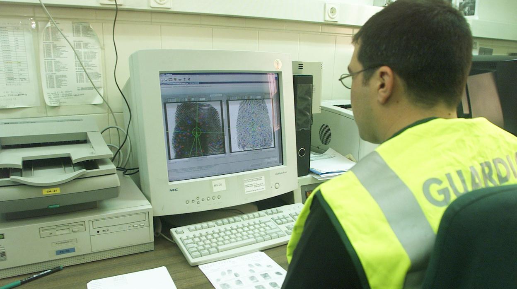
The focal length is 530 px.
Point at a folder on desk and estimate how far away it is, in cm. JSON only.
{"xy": [329, 164], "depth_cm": 185.3}
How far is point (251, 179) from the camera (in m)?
1.609
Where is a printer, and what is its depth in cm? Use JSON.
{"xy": [338, 131], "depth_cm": 195.9}
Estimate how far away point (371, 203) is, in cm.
102.6
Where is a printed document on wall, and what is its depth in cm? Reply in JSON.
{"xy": [68, 66], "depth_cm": 173.4}
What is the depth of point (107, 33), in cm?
177.8
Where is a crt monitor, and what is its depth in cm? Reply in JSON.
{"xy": [211, 128], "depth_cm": 155.6}
